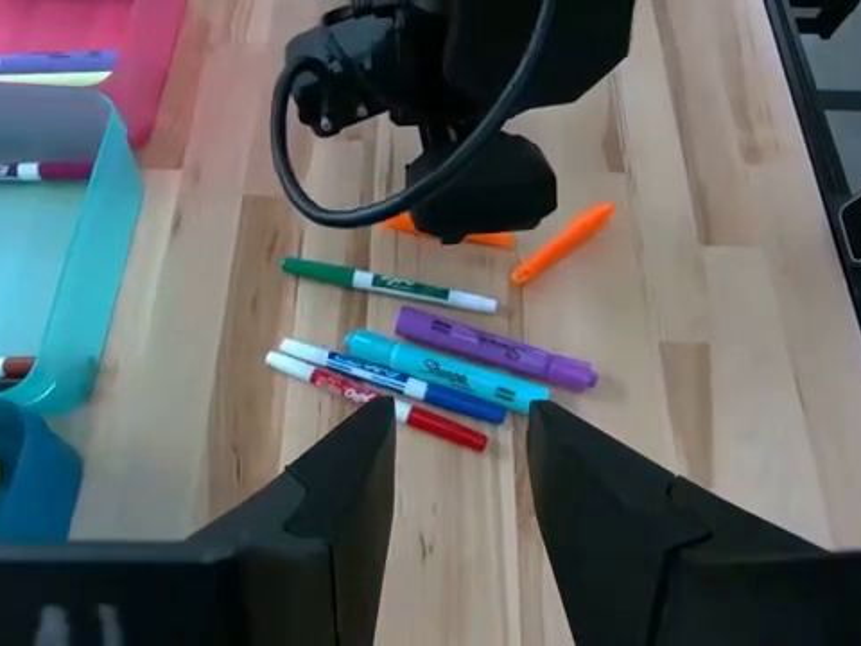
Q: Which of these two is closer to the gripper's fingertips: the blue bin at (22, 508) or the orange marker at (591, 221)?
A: blue bin
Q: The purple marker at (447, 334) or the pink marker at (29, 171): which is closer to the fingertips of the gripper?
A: purple marker
